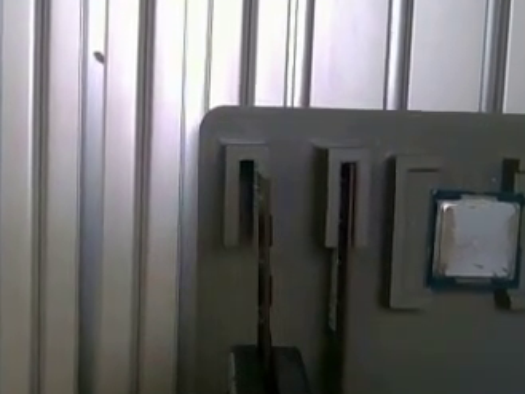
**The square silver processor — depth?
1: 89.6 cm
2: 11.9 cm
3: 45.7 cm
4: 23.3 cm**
4

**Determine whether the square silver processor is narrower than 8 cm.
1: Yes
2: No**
1

